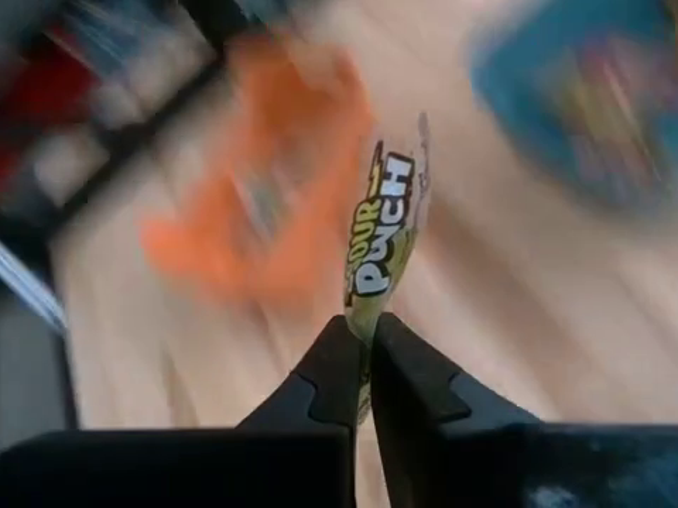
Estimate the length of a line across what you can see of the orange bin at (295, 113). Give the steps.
Real span ≈ 22.6 cm
Opposite edges: (229, 299), (289, 52)
Span in pixels = sqrt((289 - 229)^2 + (299 - 52)^2) = 254 px
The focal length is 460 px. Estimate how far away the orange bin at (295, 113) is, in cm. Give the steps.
Depth = focal length * real span / span in pixels = 460 * 22.6 / 254 = 40.9 cm
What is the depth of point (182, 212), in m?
0.467
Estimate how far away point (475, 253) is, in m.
0.308
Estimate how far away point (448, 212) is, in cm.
32.8
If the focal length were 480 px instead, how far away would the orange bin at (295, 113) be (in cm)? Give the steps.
Depth = focal length * real span / span in pixels = 480 * 22.6 / 254 = 42.7 cm
